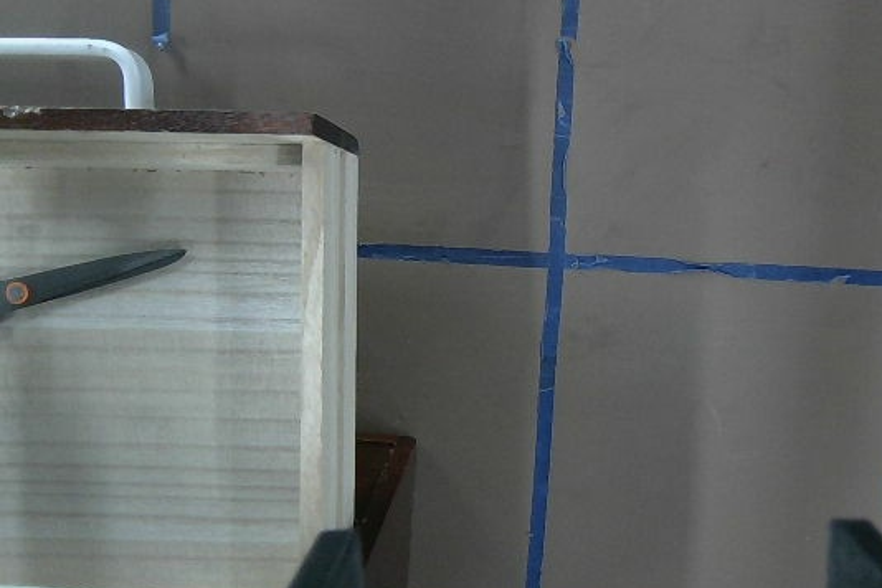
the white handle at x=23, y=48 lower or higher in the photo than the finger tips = higher
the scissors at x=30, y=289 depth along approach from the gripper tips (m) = 0.213
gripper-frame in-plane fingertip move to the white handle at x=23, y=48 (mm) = 230 left; 131 up
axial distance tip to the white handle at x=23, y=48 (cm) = 18.2
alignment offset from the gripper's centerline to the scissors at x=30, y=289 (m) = 0.255 left; 0.022 up
